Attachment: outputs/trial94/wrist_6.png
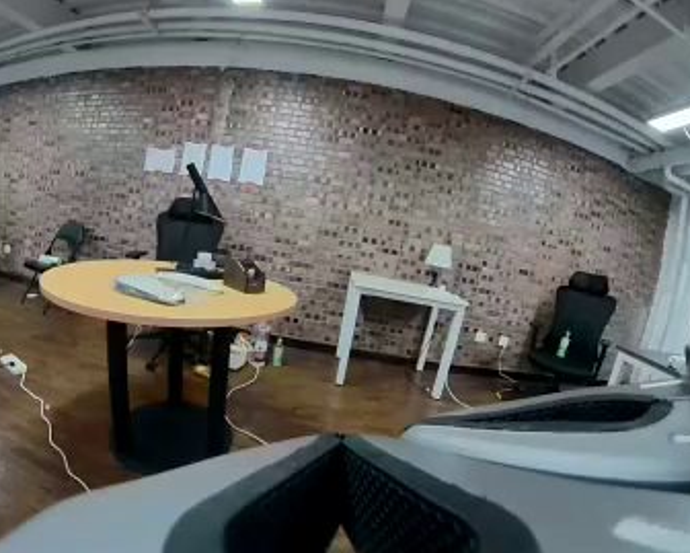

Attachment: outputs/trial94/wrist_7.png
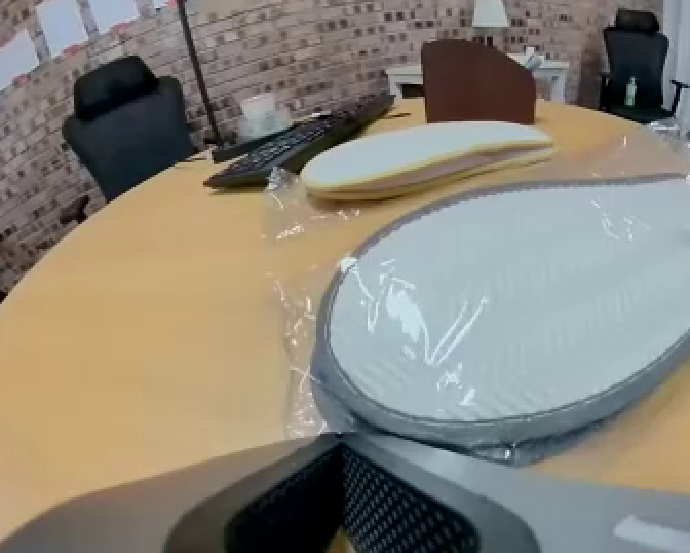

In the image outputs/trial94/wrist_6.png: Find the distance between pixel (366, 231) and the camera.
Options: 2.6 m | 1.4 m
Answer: 2.6 m
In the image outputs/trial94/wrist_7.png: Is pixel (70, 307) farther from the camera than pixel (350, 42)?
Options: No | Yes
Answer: No
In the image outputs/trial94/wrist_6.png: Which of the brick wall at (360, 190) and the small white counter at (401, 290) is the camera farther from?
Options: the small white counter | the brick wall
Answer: the brick wall
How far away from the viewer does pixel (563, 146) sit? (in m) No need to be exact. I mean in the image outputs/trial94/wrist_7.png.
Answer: 0.3 m
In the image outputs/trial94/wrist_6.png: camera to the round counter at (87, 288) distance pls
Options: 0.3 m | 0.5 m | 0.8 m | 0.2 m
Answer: 0.8 m
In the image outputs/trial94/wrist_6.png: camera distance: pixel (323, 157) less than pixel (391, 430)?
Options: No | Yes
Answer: No
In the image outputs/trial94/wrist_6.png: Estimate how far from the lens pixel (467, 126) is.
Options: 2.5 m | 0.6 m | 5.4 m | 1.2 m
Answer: 2.5 m
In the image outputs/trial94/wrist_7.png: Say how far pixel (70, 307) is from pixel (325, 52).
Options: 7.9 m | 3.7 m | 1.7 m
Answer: 1.7 m
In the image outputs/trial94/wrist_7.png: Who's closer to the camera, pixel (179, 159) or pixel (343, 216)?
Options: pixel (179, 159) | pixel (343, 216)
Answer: pixel (343, 216)
